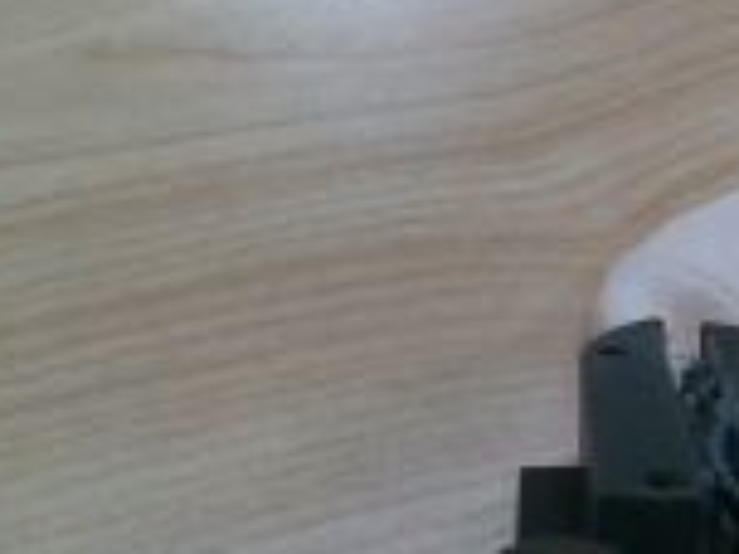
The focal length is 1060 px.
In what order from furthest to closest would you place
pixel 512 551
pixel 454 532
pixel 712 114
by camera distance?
1. pixel 712 114
2. pixel 454 532
3. pixel 512 551

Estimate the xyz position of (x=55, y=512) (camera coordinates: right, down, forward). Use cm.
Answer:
(-3.1, 2.4, 11.2)

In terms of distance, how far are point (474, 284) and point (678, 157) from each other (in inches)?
1.28

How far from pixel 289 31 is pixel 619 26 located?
1.72 inches

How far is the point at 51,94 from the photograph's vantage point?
0.14m

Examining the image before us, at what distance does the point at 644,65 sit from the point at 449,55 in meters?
0.03

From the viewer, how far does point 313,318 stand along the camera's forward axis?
0.12 m

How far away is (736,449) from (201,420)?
0.06 m

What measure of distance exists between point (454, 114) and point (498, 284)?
0.085ft

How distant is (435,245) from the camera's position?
127 mm

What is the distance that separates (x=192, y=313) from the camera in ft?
0.41

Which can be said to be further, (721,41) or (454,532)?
(721,41)

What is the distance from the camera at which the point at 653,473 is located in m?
0.08

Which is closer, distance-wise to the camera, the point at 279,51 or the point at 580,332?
the point at 580,332

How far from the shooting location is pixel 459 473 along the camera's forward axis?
111 mm

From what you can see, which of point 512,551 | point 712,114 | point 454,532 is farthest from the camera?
point 712,114

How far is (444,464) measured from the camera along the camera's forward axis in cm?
11.2

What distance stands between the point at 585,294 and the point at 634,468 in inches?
1.80

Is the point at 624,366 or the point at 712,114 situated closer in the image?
the point at 624,366

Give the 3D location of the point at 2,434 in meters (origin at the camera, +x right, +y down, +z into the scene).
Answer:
(-0.037, 0.017, 0.117)

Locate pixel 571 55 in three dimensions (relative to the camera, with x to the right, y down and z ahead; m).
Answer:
(0.027, -0.029, 0.142)

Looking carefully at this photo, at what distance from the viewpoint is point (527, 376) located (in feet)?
0.38

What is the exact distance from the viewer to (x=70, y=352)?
122mm
